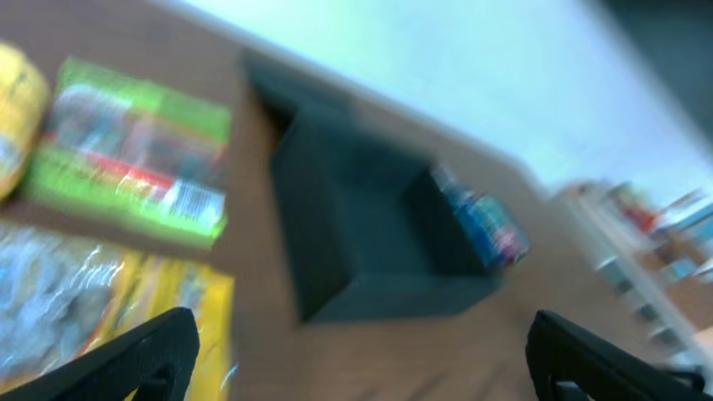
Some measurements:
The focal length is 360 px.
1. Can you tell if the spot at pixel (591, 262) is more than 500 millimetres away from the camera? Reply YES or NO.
YES
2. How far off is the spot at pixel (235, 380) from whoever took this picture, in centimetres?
roughly 23.7 centimetres
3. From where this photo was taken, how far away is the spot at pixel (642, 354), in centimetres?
roughly 69.5 centimetres
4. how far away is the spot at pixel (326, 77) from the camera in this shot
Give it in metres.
roughly 0.640 metres
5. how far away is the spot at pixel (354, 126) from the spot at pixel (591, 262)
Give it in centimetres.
roughly 78.0 centimetres
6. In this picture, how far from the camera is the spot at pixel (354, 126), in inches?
roughly 15.5 inches
